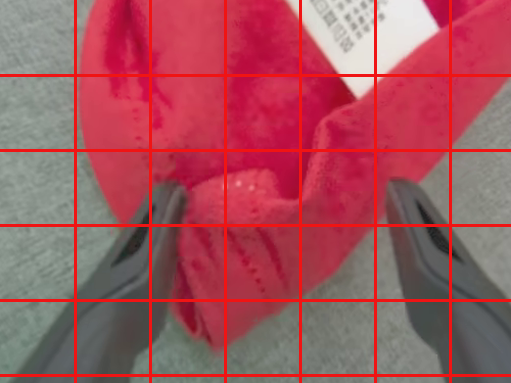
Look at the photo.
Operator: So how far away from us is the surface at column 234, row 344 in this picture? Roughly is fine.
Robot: ~110 mm.
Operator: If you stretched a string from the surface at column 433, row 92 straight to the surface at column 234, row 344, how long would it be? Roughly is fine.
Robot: ~73 mm.
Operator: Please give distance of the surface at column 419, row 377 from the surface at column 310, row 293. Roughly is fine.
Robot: ~33 mm.
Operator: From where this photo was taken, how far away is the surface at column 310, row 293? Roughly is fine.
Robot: ~117 mm.
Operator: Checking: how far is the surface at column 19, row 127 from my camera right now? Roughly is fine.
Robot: ~108 mm.
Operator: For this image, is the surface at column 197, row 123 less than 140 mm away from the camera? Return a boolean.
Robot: True
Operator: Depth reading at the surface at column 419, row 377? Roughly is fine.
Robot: ~120 mm.
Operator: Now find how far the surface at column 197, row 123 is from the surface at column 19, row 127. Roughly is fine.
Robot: ~38 mm.
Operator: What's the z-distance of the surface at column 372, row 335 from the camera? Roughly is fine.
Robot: ~119 mm.
